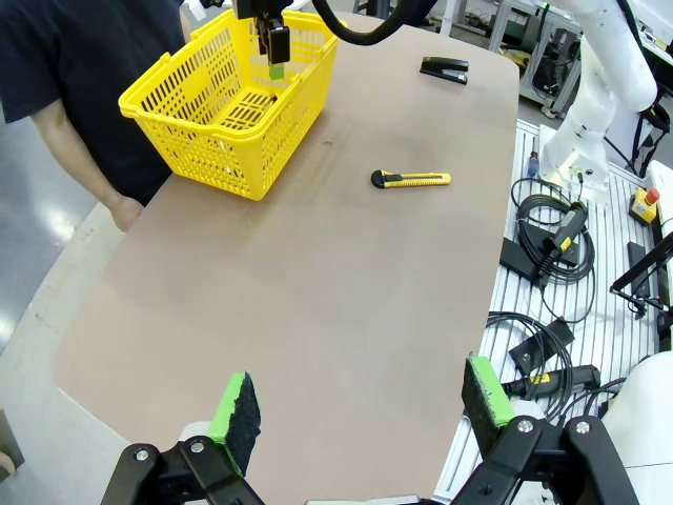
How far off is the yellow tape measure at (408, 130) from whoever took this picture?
I can't find the yellow tape measure in this picture.

Need depth of the basket at (210, 137) from the camera.
Maybe 45.6 cm.

